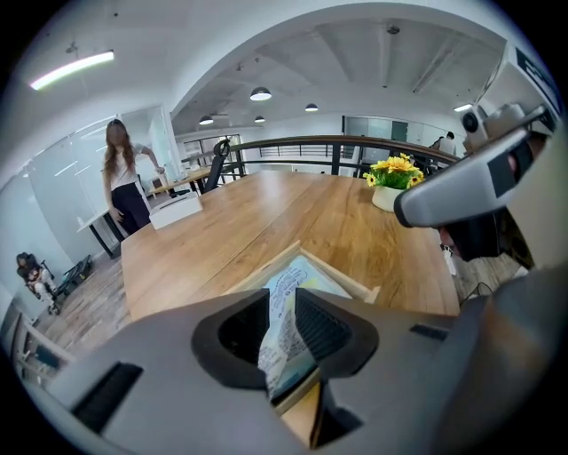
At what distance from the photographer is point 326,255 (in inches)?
10.42

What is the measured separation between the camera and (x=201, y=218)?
0.45m

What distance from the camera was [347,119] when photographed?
180.42 inches

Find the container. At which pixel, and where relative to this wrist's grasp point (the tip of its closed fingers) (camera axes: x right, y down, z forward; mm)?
[342, 277], offset (61, 9, 35)

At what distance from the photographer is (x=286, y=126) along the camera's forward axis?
5488mm

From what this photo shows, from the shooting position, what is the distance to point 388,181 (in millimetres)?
345

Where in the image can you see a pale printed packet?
(284, 289)

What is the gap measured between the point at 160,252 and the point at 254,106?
694.9 centimetres

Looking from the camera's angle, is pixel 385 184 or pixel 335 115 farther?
pixel 335 115

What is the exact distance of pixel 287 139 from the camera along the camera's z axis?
1115 mm

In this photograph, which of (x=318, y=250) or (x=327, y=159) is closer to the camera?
(x=318, y=250)

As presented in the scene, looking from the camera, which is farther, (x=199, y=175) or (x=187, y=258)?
(x=199, y=175)

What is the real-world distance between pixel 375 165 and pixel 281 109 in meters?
6.66

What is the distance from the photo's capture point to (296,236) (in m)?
0.32

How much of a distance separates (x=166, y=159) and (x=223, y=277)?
3.77 metres

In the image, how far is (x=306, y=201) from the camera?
479mm

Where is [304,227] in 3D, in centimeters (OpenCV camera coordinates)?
(5.5, 0.9, 34.9)

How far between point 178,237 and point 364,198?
0.67 metres

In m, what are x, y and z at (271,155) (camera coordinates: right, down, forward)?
(-0.629, -3.338, 6.068)
